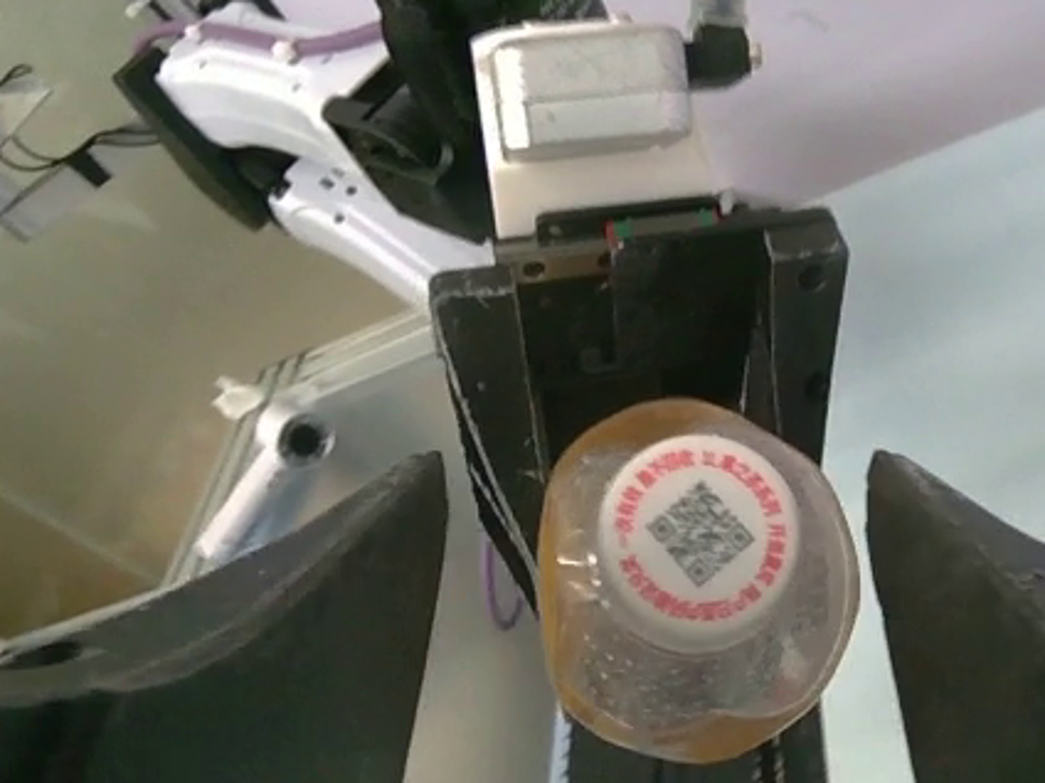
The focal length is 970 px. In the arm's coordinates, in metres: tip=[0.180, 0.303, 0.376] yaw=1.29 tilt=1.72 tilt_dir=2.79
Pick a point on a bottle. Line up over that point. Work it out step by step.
Bottle: pixel (698, 582)
Where the gripper would land: below the picture
Gap right in the picture ≈ 0.007 m
Gap up in the picture ≈ -0.023 m, ignoring height (the point only appears above the landing spot because of the viewpoint)
Picture right, in the arm's axes = (cos(yaw), sin(yaw)) = (cos(1.29), sin(1.29)) = (0.277, 0.961)
Picture up, in the arm's axes = (-sin(yaw), cos(yaw)) = (-0.961, 0.277)
Move = gap right × picture right + gap up × picture up = 0.007 × (0.277, 0.961) + (-0.023) × (-0.961, 0.277) = (0.024, 0.000) m
Target = tip + move = (0.180, 0.303) + (0.024, 0.000) = (0.204, 0.303) m
Length of the move = √(0.024² + 0.000²) = 0.024 m
Lined up before moving (within 0.02 m)? 0.024 ≥ 0.02, so no
